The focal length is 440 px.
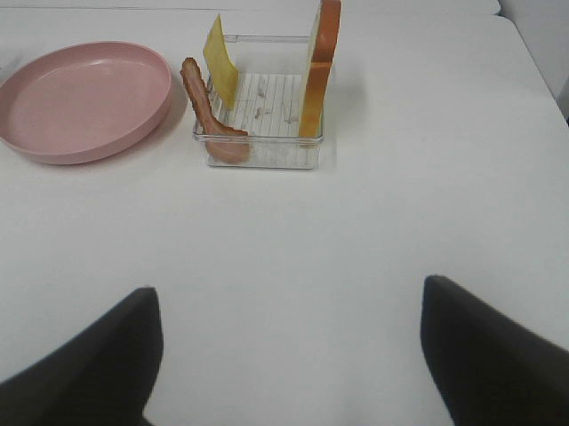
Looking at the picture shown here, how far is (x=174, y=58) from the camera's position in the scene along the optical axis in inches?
24.19

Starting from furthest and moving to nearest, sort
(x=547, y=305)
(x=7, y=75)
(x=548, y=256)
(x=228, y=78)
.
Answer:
(x=7, y=75) → (x=228, y=78) → (x=548, y=256) → (x=547, y=305)

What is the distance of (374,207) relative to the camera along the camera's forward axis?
44.2 centimetres

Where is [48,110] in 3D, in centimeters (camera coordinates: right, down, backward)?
(-28.3, -10.3, -53.8)

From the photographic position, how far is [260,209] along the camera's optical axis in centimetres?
44.3

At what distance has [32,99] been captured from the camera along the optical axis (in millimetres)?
548

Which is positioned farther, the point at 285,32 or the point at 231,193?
the point at 285,32

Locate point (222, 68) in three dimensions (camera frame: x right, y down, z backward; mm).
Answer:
(-74, -153, -532)

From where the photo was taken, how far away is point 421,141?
500 mm

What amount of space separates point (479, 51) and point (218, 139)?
397mm

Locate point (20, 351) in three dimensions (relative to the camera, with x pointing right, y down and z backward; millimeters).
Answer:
(-209, 123, -356)

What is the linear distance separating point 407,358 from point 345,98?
1.056 feet

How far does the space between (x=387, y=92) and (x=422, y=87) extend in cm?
4.7

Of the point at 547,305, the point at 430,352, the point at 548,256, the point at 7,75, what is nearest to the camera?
the point at 430,352

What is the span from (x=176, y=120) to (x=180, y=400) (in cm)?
32.1

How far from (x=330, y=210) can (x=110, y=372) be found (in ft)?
1.185

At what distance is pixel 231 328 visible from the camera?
36.4 cm

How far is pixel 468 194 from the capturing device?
1.474 ft

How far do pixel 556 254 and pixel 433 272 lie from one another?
114mm

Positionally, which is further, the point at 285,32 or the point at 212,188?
the point at 285,32

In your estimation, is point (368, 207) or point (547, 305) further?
point (368, 207)

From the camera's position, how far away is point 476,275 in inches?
15.37

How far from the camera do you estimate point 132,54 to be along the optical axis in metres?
0.584
